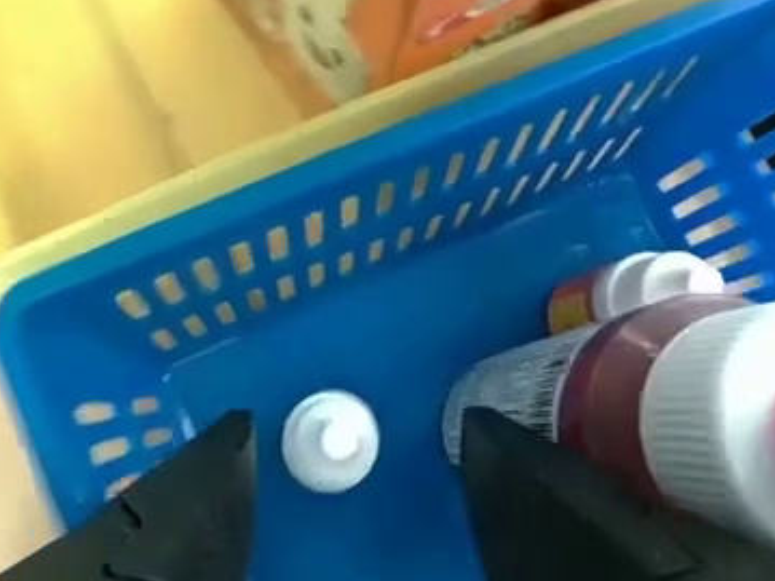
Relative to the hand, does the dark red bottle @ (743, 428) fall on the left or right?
Right.
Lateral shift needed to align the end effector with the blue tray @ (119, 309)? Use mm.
Left 42 mm.
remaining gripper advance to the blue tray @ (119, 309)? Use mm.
Approximately 17 mm.
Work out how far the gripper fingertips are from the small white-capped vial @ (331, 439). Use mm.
Approximately 13 mm.
